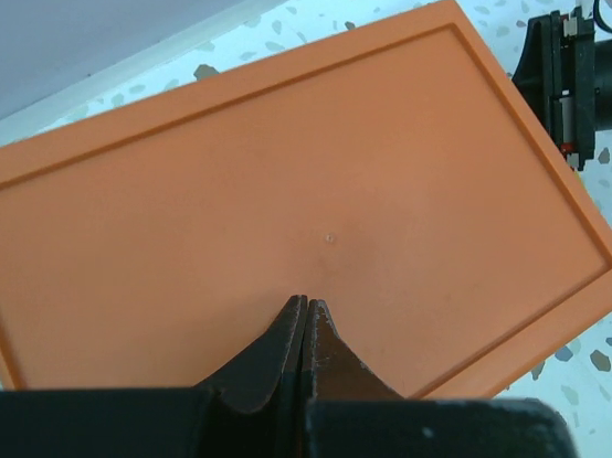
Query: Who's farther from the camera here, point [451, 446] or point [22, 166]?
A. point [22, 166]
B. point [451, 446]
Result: A
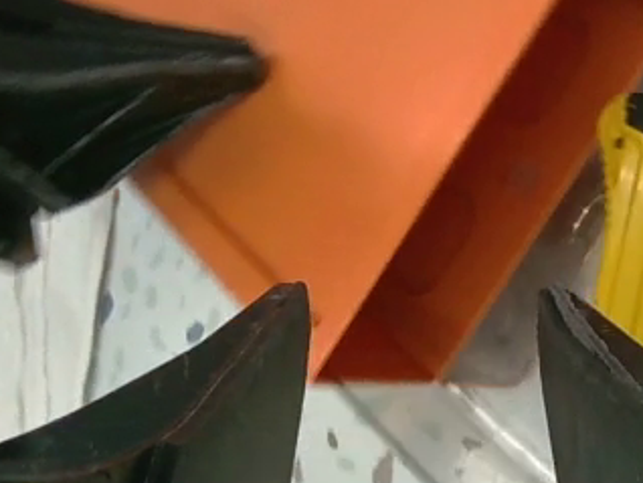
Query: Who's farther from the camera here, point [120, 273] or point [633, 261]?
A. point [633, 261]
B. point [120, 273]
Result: B
